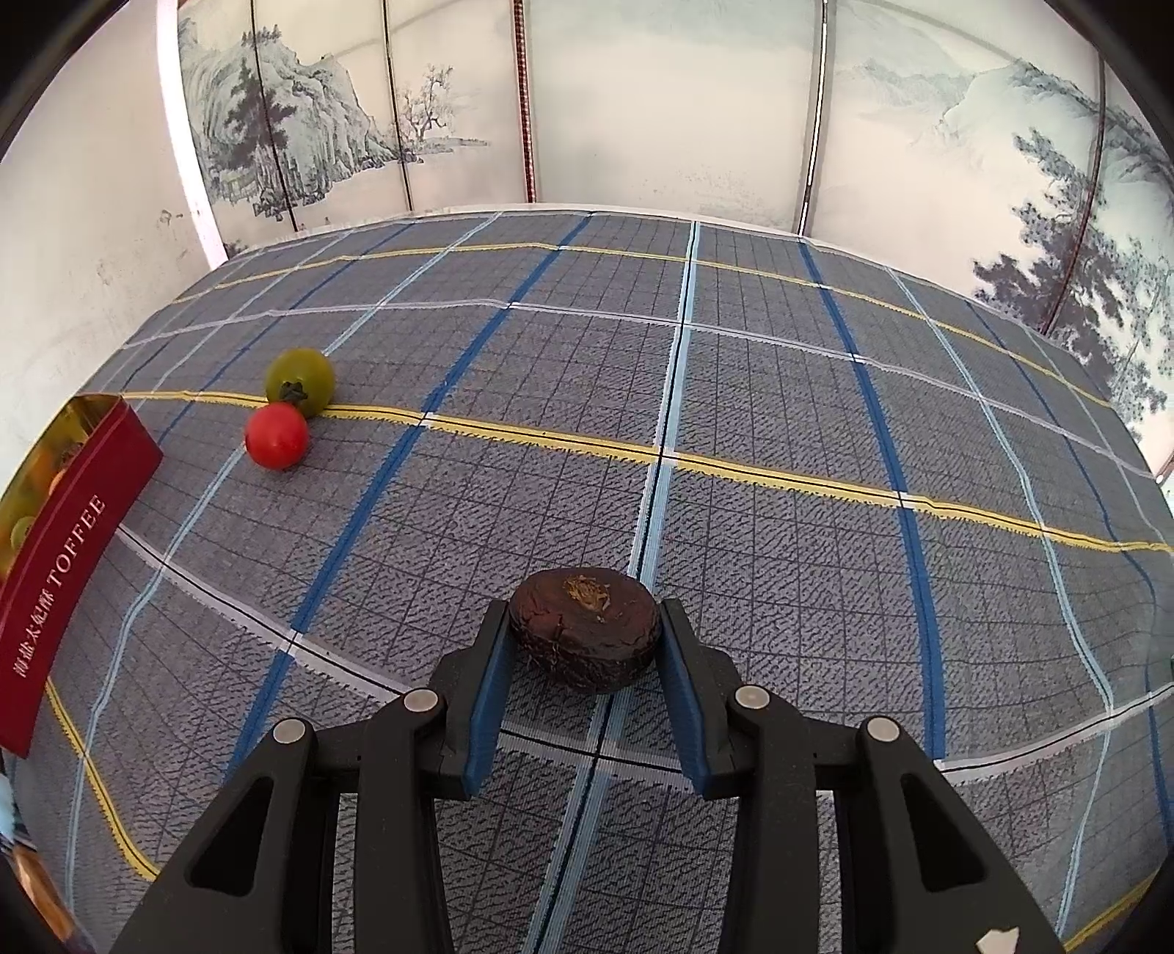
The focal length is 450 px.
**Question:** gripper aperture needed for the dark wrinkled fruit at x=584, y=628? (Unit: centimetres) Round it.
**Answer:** 3

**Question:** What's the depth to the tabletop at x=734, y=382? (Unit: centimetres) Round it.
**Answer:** 20

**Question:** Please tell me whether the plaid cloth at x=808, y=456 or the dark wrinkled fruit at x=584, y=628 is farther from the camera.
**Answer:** plaid cloth

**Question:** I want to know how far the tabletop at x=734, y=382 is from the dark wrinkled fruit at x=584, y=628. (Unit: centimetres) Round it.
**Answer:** 15

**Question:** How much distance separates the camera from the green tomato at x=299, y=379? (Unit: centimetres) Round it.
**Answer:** 17

